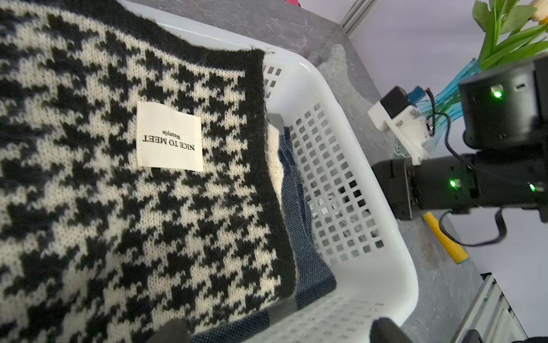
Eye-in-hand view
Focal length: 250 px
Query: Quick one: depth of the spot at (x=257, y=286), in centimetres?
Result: 20.7
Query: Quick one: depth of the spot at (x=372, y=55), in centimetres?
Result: 71.7
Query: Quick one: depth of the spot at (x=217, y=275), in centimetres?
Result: 19.3
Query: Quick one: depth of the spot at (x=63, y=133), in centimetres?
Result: 15.0
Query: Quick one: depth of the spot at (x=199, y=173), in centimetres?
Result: 20.7
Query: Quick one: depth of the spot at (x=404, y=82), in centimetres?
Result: 66.6
